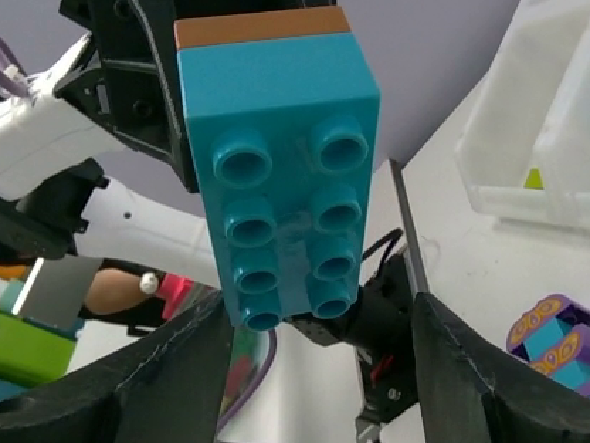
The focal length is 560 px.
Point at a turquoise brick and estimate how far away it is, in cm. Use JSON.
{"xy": [281, 111], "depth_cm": 8.7}
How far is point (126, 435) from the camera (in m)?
0.080
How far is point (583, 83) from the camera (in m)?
0.409
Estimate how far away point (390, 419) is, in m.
0.548
